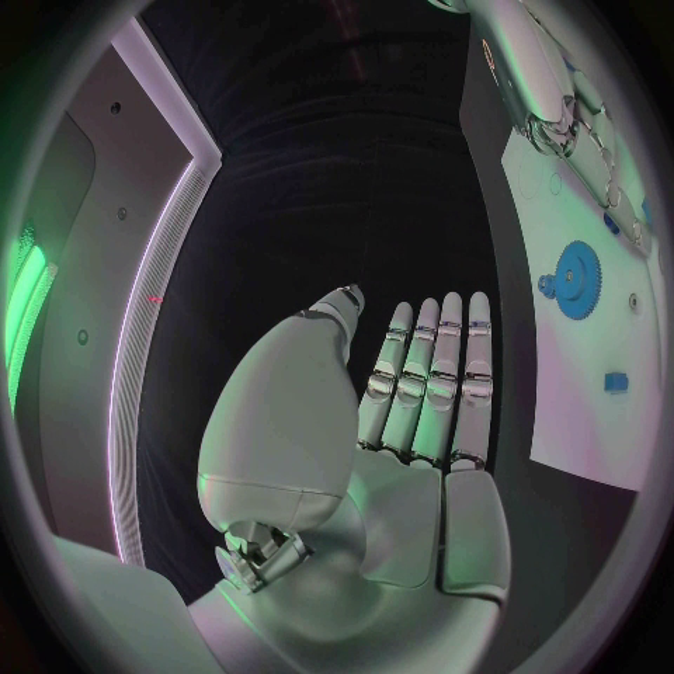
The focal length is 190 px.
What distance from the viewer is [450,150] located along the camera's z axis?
70.7cm

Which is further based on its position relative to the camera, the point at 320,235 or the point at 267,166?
the point at 267,166

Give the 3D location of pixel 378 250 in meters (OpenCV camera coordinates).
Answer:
(0.152, -0.269, 0.699)

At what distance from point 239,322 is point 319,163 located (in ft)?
2.638

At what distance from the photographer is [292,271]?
2.524ft

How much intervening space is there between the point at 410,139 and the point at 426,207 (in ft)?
1.363

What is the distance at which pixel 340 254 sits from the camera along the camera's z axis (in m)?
0.734

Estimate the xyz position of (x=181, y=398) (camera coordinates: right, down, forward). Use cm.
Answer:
(-82.7, 25.6, 77.9)

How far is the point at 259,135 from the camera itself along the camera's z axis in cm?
103.7

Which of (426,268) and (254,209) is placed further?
(254,209)

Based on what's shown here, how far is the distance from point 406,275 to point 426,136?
0.707m

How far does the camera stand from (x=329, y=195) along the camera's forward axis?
2.688 ft

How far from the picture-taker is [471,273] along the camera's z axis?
587 millimetres

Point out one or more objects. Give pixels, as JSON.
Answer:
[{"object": "gear", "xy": [577, 278]}]

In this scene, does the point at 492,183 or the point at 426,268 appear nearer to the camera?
the point at 492,183

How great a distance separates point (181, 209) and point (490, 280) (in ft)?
6.189

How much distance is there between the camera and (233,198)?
1.029m

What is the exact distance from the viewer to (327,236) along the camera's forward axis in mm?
767
